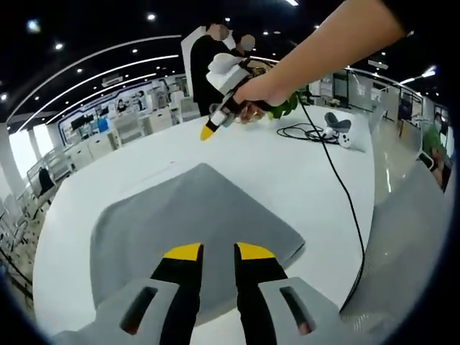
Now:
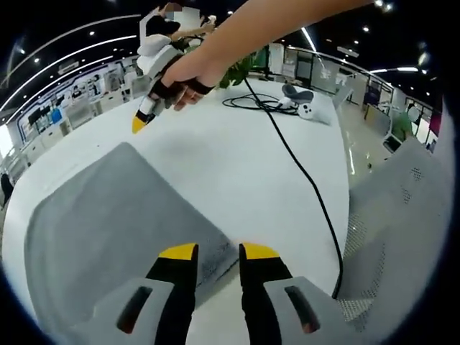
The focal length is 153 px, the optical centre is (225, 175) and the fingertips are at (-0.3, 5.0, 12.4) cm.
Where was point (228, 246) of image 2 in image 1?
[301, 247]
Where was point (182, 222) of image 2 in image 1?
[266, 228]
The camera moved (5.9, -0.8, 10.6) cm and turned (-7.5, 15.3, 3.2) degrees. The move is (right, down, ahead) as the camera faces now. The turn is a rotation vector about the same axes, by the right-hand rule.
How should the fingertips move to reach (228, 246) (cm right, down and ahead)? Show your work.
Match in image 1: (301, 247)
Lens distortion: too large to triangulate
Depth: about 15.5 cm
Right of the camera: about 0.4 cm
Down from the camera: about 7.8 cm
From the fingertips = (right, down, depth) - fingertips = (0.4, 7.8, 15.5) - (-0.3, 5.0, 12.4) = (0.7, 2.8, 3.1) cm
Would the fingertips close on that exact spot? no
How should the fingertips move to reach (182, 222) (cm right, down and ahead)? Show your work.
Match in image 1: (266, 228)
Lens distortion: too large to triangulate
Depth: about 17.9 cm
Right of the camera: about -5.3 cm
Down from the camera: about 5.8 cm
From the fingertips = (right, down, depth) - fingertips = (-5.3, 5.8, 17.9) - (-0.3, 5.0, 12.4) = (-5.0, 0.8, 5.5) cm
Would the fingertips close on that exact spot? no
